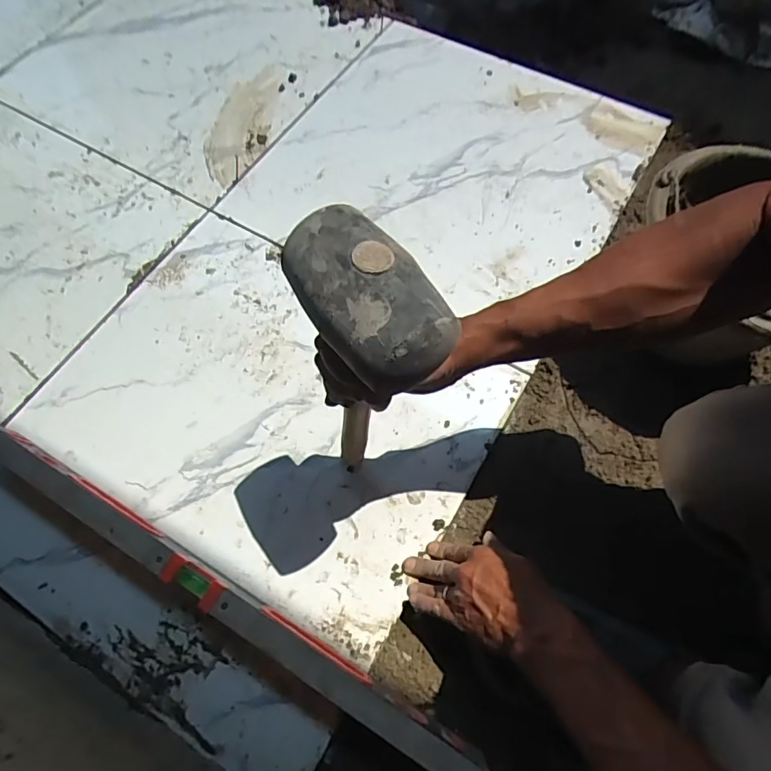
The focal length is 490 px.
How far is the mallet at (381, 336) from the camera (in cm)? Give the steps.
Edge pixels: (290, 232), (362, 460)
True size ~ 19.2 cm
Apparent size = sqrt((362 - 290)**2 + (460 - 232)**2) = 239 px
Depth = focal length * true size / apparent size = 490 * 19.2 / 239 = 39.4 cm
